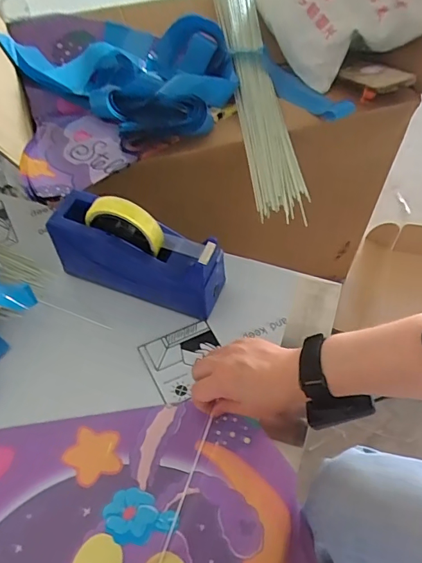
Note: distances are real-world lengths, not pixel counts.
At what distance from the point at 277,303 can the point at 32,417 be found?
0.329 metres

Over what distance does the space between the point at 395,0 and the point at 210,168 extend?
0.361 m

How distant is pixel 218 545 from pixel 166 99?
1.903ft

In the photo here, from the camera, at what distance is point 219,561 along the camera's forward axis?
1.379ft

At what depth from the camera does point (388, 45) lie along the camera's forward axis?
29.63 inches

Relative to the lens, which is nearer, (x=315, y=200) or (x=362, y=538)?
(x=362, y=538)

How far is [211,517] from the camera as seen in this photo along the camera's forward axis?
0.445m

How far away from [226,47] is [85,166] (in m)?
0.344

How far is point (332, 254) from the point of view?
1.038 meters

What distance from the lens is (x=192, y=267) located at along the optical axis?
516mm

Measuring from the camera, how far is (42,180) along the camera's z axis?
0.617 meters

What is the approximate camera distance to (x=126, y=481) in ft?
1.529

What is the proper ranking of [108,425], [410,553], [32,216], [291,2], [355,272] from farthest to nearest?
[355,272] > [291,2] > [32,216] > [108,425] > [410,553]

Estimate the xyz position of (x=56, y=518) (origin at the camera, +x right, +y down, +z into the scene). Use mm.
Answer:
(-156, 240, 447)

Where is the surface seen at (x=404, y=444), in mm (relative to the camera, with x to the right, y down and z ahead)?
(405, 341, 896)

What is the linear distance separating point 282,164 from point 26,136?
362 mm

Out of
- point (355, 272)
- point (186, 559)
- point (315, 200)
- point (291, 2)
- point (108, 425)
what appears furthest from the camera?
point (355, 272)

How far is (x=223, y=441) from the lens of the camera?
1.594 ft

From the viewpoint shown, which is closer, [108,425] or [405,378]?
[405,378]

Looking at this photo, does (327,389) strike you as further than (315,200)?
No

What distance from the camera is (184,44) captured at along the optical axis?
2.675ft

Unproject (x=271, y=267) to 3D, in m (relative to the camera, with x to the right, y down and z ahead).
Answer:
(0.082, -0.018, 0.611)

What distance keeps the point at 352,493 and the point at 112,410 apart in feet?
0.899
